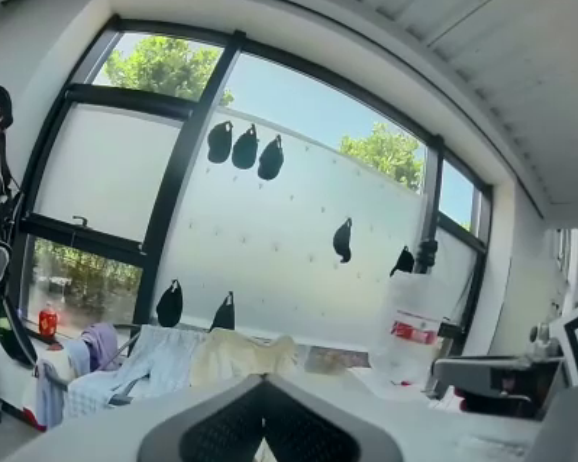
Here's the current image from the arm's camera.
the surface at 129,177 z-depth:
98.8 centimetres.
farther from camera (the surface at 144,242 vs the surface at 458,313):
The surface at 458,313.
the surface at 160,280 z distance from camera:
101.7 centimetres.
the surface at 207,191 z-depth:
115.4 centimetres.
